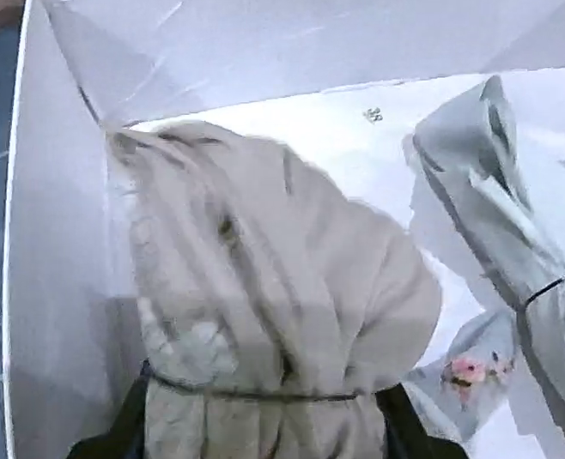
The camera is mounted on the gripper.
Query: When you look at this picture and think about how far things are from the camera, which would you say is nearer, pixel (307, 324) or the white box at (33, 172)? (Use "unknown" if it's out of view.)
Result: Pixel (307, 324).
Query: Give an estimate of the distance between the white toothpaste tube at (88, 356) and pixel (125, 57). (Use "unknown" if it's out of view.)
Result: unknown
